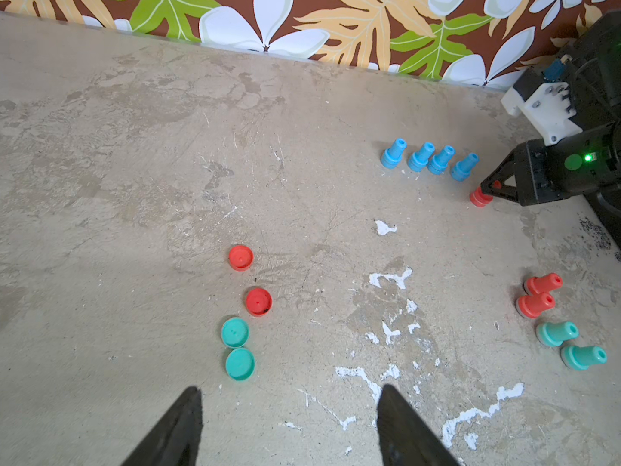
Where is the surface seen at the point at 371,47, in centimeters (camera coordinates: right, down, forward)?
(11.5, -33.3, 57.1)

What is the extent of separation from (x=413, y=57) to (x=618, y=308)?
51.5cm

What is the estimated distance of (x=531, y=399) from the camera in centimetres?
32.6

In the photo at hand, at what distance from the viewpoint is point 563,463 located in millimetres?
302

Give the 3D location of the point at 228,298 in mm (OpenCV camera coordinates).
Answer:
(-84, 62, 286)

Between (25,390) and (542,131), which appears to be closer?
(25,390)

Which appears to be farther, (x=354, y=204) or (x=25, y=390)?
(x=354, y=204)

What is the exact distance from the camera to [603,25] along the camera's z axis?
520 millimetres

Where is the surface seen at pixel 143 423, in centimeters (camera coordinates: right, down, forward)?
(-13.4, 14.3, 22.1)

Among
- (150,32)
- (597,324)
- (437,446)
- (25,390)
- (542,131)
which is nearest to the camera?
(437,446)

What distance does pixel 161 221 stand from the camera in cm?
30.5

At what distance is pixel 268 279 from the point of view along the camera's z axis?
12.09 inches

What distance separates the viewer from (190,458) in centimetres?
8.2

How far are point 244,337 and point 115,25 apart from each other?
1.704ft

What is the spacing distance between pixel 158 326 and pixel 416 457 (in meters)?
0.252

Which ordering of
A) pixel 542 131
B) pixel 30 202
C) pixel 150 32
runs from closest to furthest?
1. pixel 30 202
2. pixel 542 131
3. pixel 150 32

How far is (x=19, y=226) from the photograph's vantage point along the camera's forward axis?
26.2cm

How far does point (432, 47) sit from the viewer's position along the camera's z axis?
595 mm

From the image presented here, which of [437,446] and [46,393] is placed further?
[46,393]

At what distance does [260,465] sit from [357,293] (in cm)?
17.7

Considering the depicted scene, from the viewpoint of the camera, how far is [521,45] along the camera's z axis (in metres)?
0.629

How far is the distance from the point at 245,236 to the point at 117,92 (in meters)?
0.263

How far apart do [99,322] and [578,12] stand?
909 mm
